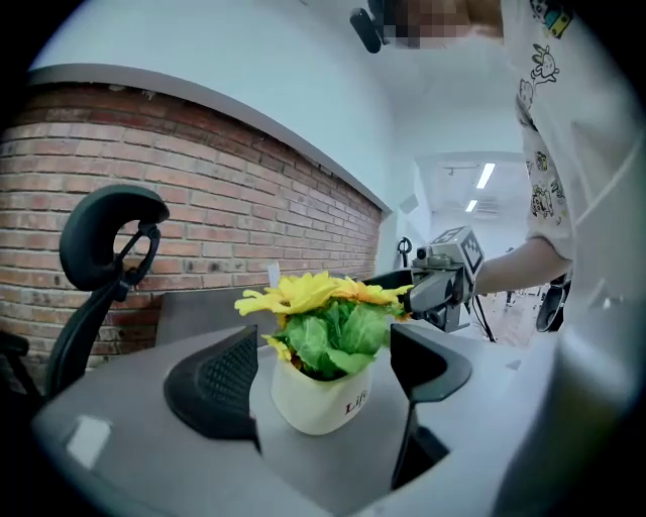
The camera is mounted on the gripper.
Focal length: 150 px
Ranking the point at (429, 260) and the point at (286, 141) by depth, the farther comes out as the point at (286, 141).
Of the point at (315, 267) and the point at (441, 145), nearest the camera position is the point at (315, 267).
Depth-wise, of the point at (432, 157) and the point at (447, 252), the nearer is the point at (447, 252).
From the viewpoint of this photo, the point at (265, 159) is 571 mm away.
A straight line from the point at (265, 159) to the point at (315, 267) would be 617 mm long.
